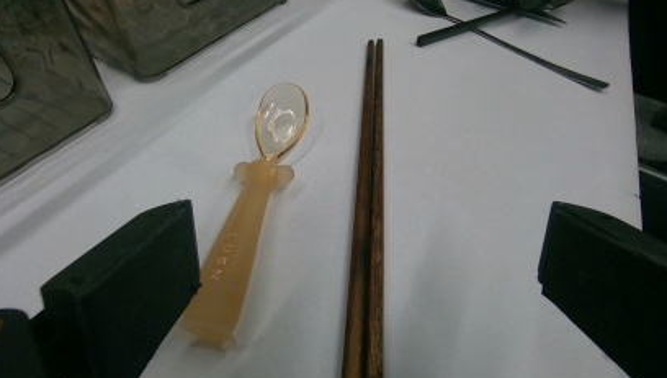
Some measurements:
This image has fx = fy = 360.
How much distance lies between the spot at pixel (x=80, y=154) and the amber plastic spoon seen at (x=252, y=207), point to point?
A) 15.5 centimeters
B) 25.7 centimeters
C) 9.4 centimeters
C
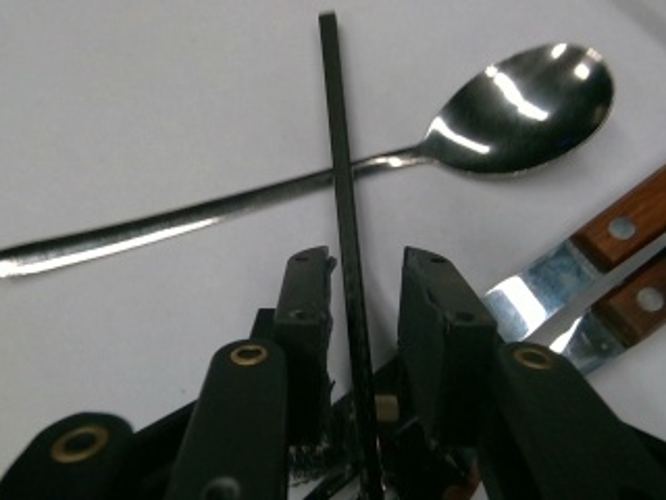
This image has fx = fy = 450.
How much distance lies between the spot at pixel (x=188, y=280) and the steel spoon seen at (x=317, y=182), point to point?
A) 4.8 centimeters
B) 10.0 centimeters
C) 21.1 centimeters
A
